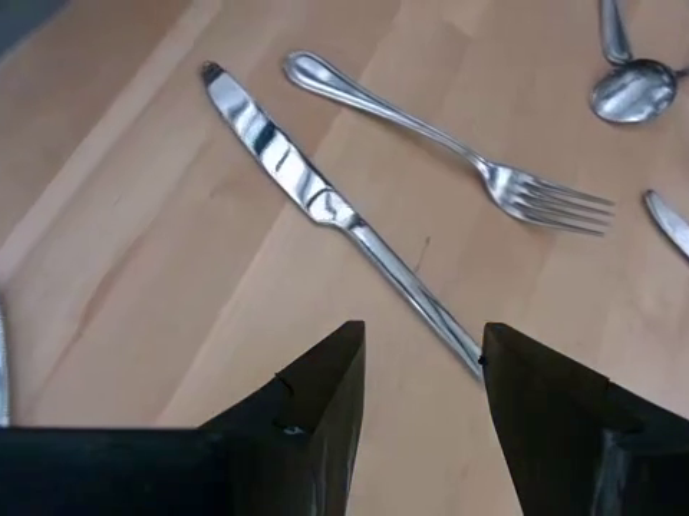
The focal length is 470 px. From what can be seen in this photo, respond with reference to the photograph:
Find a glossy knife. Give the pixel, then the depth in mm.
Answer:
[322, 208], 233 mm

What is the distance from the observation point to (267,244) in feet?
0.746

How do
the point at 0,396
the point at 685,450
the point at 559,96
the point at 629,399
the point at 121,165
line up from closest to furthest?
the point at 685,450 < the point at 629,399 < the point at 0,396 < the point at 121,165 < the point at 559,96

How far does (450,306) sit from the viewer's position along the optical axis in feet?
0.781

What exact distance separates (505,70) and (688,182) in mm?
140

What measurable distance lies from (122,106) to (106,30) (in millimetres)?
42

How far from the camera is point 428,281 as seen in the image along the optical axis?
0.783 feet

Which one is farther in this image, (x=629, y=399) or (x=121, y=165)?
(x=121, y=165)

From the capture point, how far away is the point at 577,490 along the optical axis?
6.2 centimetres

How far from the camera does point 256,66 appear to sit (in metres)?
0.246

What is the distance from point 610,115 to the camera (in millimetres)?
283

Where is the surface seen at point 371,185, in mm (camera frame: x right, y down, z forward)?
(14, -38, 244)

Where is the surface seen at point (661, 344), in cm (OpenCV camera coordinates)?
(18.3, 5.0, 25.8)

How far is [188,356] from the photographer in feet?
0.689

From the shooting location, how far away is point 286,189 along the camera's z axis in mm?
233

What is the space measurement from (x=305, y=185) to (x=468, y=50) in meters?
0.135

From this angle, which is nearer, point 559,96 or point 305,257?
point 305,257

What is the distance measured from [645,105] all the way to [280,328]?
0.863 feet
